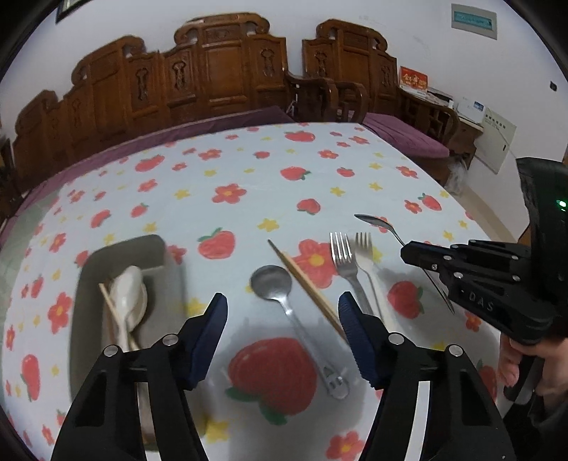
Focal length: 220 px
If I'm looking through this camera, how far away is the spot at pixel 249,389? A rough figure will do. approximately 0.16 m
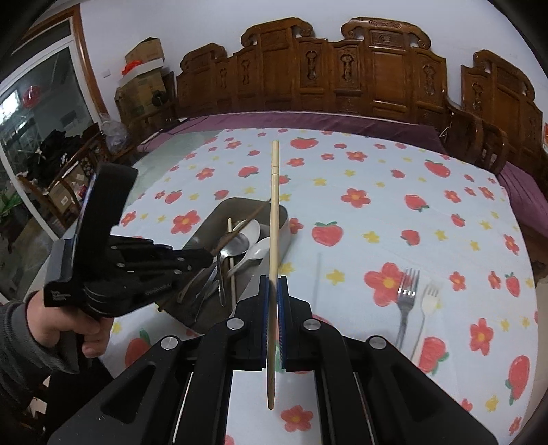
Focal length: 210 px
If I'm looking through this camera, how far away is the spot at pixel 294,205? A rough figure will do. approximately 0.39 m
